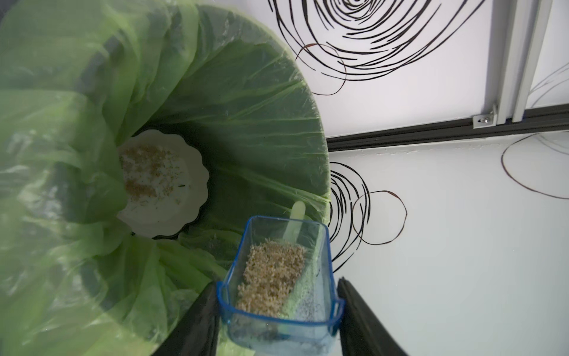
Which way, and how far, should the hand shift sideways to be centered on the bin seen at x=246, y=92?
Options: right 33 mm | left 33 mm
left 33 mm
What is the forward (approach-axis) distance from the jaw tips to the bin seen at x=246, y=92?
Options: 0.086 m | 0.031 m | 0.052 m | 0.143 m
0.143 m
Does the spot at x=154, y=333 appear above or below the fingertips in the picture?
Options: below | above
below
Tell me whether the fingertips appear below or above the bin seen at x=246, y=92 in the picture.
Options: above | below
below
